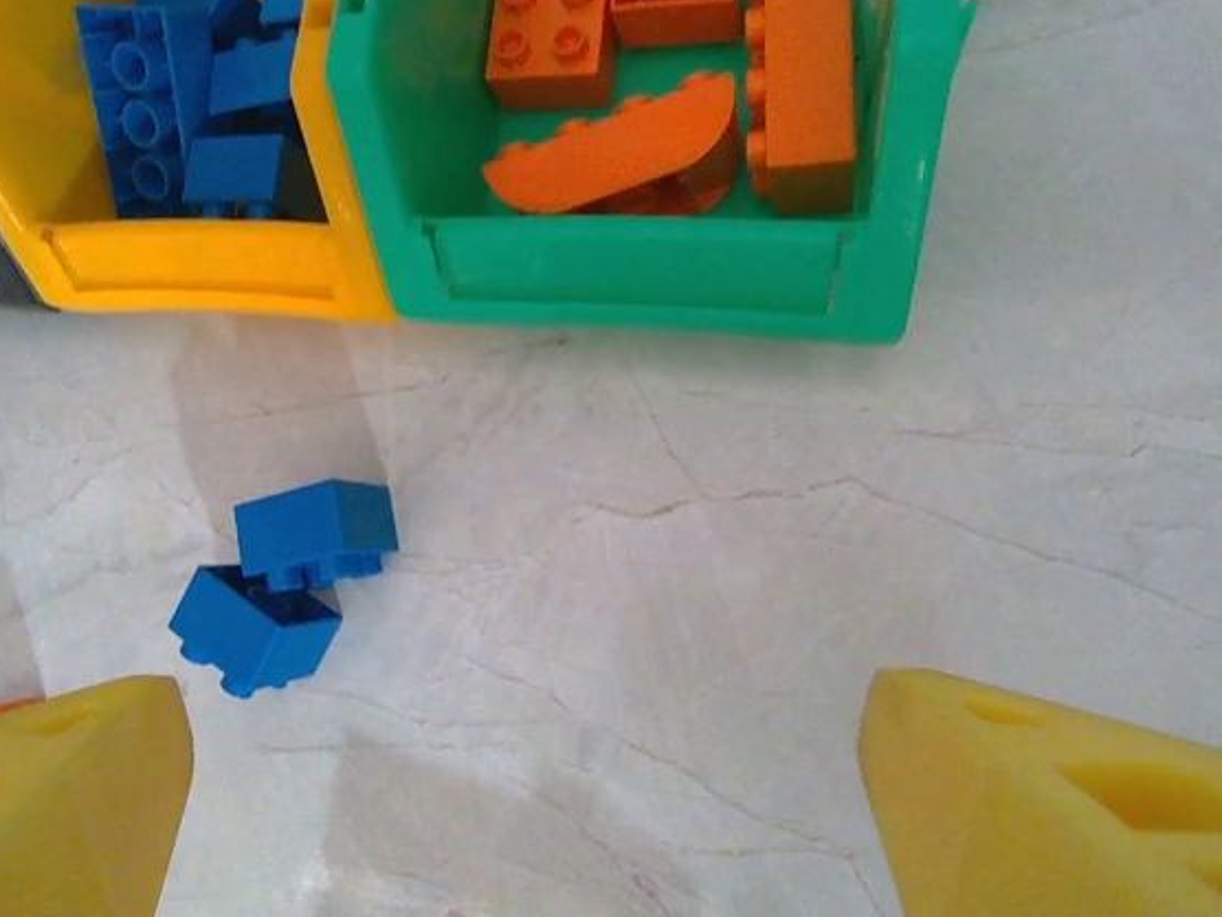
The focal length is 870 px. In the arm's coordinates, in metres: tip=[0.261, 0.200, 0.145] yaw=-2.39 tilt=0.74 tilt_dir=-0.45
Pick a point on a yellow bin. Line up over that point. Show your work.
Yellow bin: at (190, 269)
Going straight down, the gripper lands at: (687, 640)
Offset right in the picture ≈ -0.124 m
Offset up in the picture ≈ 0.099 m
Picture right, in the arm's axes = (cos(yaw), sin(yaw)) = (cos(-2.39), sin(-2.39)) = (-0.731, -0.683)
Picture up, in the arm's axes = (-sin(yaw), cos(yaw)) = (0.683, -0.731)
Move = offset right * picture right + offset up * picture up = -0.124 * (-0.731, -0.683) + 0.099 * (0.683, -0.731) = (0.158, 0.012) m
Goal = tip + move = (0.261, 0.200) + (0.158, 0.012) = (0.419, 0.212) m
Length of the move = sqrt(0.158^2 + 0.012^2) = 0.158 m
Lined up before the move (within 0.02 m)? 0.158 >= 0.02, so no
